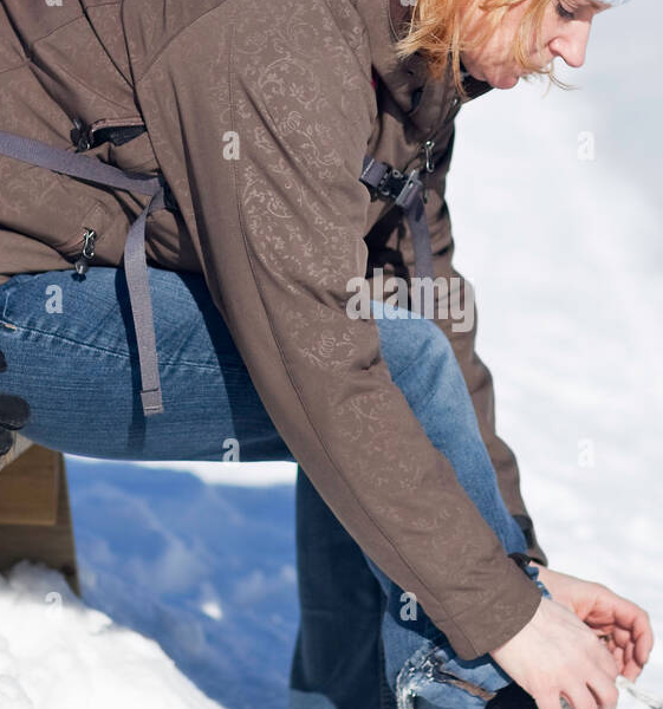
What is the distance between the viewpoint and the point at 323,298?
1.84 metres

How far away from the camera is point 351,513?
1910 mm

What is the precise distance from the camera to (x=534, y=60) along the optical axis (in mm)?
1974

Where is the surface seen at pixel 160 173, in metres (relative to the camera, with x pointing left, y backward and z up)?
(0.20, -2.03, 0.21)

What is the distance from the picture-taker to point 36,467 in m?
2.52

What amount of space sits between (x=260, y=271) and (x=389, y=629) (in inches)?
22.4

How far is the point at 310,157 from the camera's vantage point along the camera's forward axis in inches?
71.6

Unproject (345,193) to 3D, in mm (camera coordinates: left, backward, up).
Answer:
(-16, -1852, 173)

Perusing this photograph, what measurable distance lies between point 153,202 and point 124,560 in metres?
1.21

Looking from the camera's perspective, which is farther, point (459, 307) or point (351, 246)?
point (459, 307)

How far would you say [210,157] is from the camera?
184 cm

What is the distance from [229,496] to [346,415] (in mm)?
1672

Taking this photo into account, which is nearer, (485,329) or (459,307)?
(459,307)

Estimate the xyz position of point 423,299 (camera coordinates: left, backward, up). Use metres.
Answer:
(-0.13, -2.35, 0.08)

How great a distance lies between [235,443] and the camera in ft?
7.22

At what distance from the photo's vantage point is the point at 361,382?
186 centimetres

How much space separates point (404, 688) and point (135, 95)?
31.8 inches

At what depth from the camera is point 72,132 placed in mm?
2038

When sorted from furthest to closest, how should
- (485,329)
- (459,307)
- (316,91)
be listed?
(485,329), (459,307), (316,91)

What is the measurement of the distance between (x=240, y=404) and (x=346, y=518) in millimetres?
289

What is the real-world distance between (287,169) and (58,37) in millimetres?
386

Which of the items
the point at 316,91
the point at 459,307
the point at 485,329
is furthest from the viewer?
the point at 485,329

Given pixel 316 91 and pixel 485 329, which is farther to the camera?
pixel 485 329
